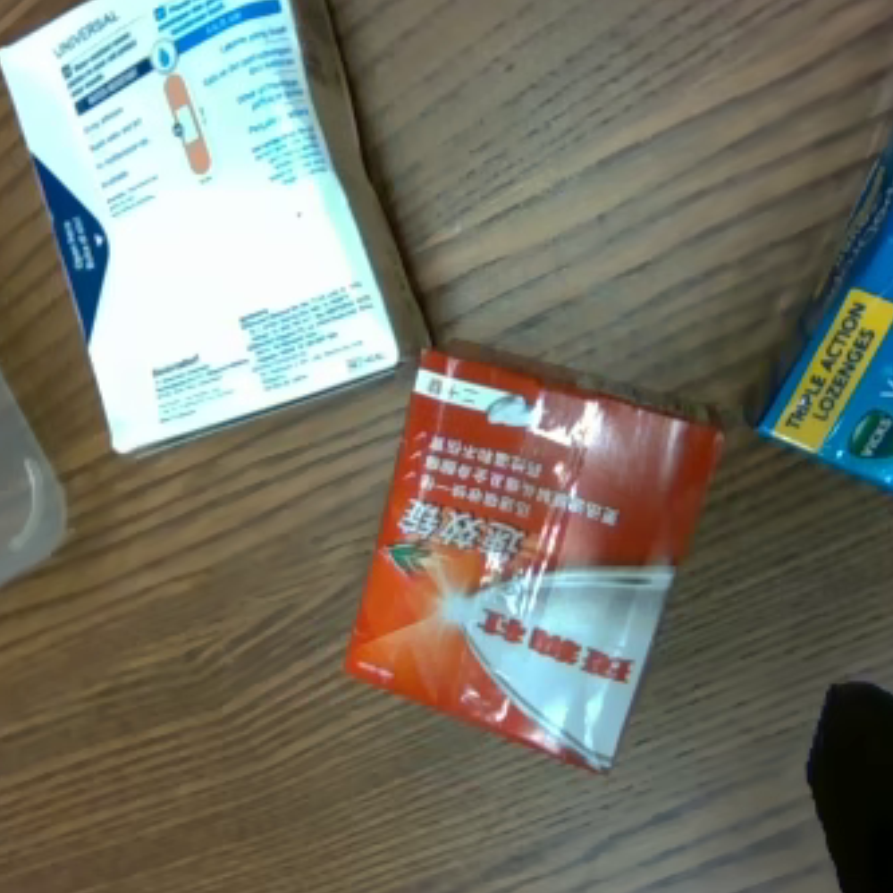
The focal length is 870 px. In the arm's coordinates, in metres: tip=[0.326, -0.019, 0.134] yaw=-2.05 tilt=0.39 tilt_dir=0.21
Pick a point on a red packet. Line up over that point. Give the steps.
Red packet: pixel (551, 478)
Where the gripper would land: (510, 499)
Error right in the picture ~ 0.010 m
Error up in the picture ~ 0.005 m
Picture right, in the arm's axes = (cos(yaw), sin(yaw)) = (cos(-2.05), sin(-2.05)) = (-0.461, -0.887)
Picture up, in the arm's axes = (-sin(yaw), cos(yaw)) = (0.887, -0.461)
Move = error right * picture right + error up * picture up = 0.010 * (-0.461, -0.887) + 0.005 * (0.887, -0.461) = (0.000, -0.011) m
Goal = tip + move = (0.326, -0.019) + (0.000, -0.011) = (0.326, -0.030) m
Distance to move = sqrt(0.000**2 + (-0.011)**2) = 0.011 m
Lined up already (within 0.02 m)? 0.011 < 0.02, so yes
